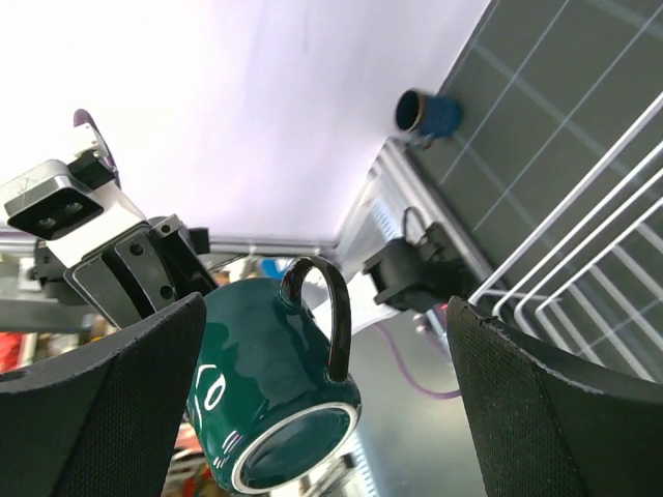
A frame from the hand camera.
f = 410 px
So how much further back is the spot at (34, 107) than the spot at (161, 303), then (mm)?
The spot at (34, 107) is farther by 292 mm.
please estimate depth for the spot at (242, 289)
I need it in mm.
About 223 mm.
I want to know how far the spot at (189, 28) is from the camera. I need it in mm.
That's 526 mm.
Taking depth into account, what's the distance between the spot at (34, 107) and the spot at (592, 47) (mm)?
It's about 693 mm.
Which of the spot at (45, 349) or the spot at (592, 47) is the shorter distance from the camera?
the spot at (592, 47)
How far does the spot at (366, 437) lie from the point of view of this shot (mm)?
Its depth is about 798 mm.
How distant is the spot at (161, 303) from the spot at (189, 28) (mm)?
My estimate is 433 mm.
